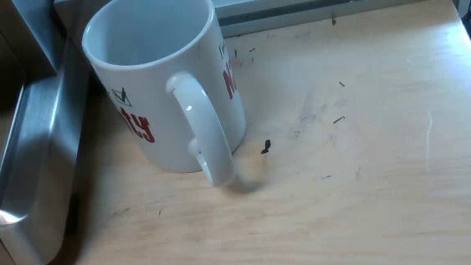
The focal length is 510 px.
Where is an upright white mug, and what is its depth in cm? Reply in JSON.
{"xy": [155, 83], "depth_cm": 29.1}
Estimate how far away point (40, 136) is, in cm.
32.8
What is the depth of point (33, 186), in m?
0.306
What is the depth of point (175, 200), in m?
0.348
